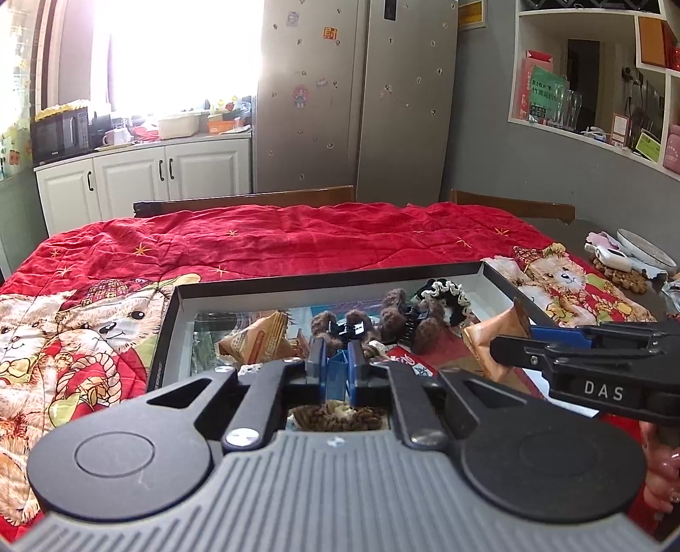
- distance from camera to the spot at <215, 429>?
- 2.7 inches or so.
- From the camera, how far is the spot at <112, 374>?
- Roughly 7.9 inches from the viewpoint.
- what's the gap in depth from the spot at <525, 373> to the spot at <266, 72>
- by 32.8 inches
- How much deeper does the spot at <170, 88> sit in the image than the spot at <293, 281>?
- About 51.5 inches.
- Determine whether the spot at <211, 363> is positioned at a distance of less than 3.9 inches from the camera. True or false?
- False.
- Estimate the real-world distance between the spot at <170, 88> and the spot at <266, 72>.
- Looks like 40.4 inches.
